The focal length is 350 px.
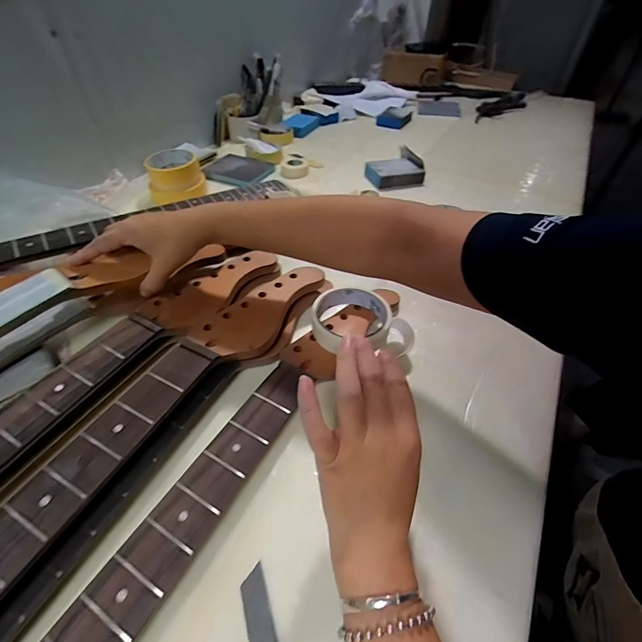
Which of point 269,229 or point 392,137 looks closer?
point 269,229

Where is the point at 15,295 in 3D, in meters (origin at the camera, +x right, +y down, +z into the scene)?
(-0.291, -0.024, 0.337)

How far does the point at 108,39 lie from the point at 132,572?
761mm

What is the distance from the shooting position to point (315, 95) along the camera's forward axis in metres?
0.969

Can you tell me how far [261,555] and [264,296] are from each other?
0.249 m

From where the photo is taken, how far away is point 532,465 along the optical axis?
0.319 meters

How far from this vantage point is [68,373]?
1.032 feet

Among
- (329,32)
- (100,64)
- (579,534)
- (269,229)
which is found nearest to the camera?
(269,229)

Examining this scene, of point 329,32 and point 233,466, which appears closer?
point 233,466

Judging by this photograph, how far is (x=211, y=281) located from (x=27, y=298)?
174 millimetres

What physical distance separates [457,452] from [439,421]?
0.033 metres

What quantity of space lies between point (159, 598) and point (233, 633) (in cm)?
5.3

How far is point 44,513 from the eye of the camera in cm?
23.7

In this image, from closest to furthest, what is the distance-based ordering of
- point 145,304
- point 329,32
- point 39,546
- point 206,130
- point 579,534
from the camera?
1. point 39,546
2. point 145,304
3. point 579,534
4. point 206,130
5. point 329,32

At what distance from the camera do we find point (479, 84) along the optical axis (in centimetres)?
102.2

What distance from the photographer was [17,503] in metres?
0.241

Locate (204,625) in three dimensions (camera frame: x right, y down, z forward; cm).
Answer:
(-7.6, 19.8, 23.0)

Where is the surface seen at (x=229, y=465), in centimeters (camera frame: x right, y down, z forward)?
(-7.5, 11.9, 29.0)

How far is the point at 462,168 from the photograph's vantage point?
0.915 m

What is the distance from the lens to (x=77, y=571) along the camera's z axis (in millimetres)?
238

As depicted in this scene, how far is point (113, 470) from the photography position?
0.260m

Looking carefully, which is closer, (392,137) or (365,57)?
(392,137)

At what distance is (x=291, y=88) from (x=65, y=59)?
677 millimetres
